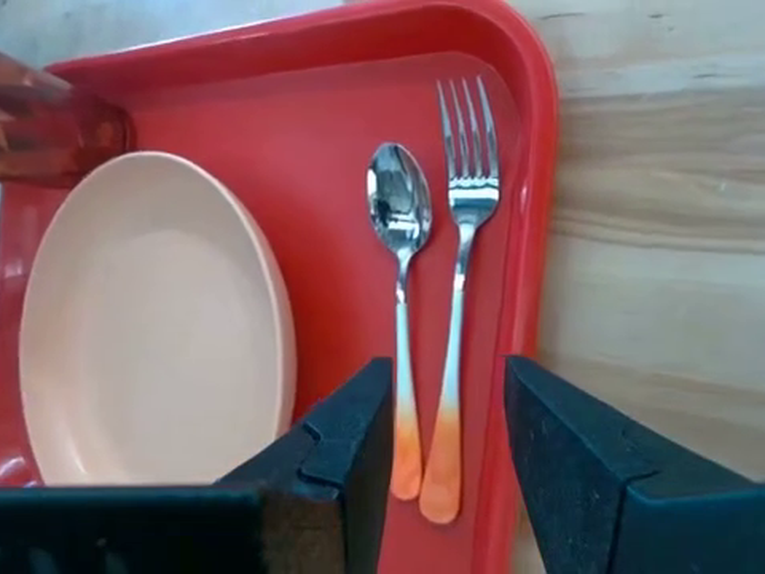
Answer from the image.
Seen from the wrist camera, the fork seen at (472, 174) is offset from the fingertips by 21 millimetres right.
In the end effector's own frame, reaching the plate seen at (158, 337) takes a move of 177 millimetres left, 96 millimetres down and 214 millimetres forward.
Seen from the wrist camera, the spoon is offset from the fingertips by 15 millimetres left.
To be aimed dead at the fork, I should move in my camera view up.
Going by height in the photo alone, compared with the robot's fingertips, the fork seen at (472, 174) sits higher.
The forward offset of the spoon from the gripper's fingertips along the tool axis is 168 millimetres.
